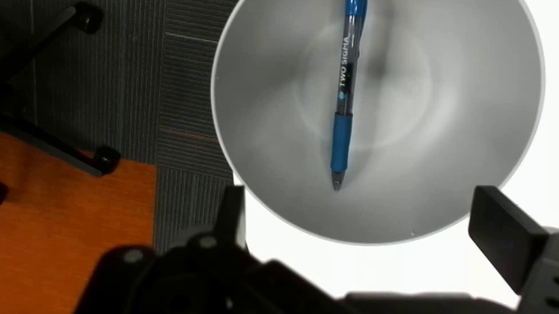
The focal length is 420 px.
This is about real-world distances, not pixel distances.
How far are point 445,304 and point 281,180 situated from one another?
17.5cm

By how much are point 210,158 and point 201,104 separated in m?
0.143

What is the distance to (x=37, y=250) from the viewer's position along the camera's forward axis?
1.300 metres

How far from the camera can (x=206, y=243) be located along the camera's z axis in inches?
4.49

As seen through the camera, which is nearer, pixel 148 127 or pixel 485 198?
pixel 485 198

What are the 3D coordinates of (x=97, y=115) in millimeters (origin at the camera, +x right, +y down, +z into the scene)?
(-481, -109, 1101)

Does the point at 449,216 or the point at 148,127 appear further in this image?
the point at 148,127

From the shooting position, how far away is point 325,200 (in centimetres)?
27.3

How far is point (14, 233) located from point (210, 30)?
2.950ft

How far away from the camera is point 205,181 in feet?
3.659

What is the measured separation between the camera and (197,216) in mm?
1154

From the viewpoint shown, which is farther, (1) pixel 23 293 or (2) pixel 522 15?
(1) pixel 23 293

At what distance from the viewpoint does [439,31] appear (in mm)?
254

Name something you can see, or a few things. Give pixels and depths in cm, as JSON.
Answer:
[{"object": "bowl", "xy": [474, 118], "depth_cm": 25.3}, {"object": "pen", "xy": [348, 73], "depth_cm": 25.8}]

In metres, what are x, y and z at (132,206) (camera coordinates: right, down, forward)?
(-0.415, 0.139, 1.183)

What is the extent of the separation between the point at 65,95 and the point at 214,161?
1.399 ft

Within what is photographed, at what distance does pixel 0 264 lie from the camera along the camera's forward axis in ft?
4.409

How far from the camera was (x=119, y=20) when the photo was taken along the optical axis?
1.005 metres
